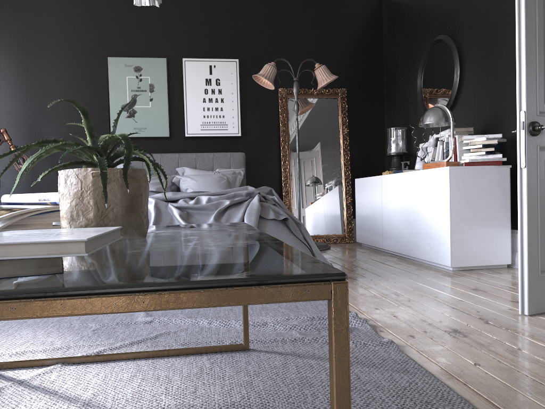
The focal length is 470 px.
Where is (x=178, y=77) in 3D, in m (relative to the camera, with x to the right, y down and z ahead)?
(-1.28, -1.85, 6.41)

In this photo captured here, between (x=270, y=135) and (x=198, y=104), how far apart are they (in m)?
1.08

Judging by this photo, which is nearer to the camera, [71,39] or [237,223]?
[237,223]

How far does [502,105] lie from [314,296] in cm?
427

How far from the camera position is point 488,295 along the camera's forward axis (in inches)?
119

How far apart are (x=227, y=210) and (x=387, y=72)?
4.02 m

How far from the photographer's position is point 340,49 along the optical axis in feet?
22.1

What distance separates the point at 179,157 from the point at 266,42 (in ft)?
6.68

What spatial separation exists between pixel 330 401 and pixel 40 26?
269 inches

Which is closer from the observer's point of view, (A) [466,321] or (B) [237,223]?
(B) [237,223]

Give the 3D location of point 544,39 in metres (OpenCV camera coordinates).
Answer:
(1.46, -0.93, 2.53)

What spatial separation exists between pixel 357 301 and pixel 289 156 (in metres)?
3.85

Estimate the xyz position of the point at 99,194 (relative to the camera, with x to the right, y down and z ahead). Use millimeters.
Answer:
(-444, -51, 1212)

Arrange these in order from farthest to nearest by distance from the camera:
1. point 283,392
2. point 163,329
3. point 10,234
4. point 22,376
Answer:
1. point 163,329
2. point 22,376
3. point 283,392
4. point 10,234

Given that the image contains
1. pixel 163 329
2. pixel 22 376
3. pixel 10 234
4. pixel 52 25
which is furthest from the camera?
pixel 52 25

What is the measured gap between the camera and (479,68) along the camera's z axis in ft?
14.9

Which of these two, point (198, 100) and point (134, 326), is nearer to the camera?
point (134, 326)

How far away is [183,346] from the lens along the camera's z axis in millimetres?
2141

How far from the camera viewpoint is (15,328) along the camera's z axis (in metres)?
2.54

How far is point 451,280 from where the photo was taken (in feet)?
11.7

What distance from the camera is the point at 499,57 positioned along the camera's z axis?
13.9 ft

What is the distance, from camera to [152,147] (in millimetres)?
6387

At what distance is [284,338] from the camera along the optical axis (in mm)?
2169
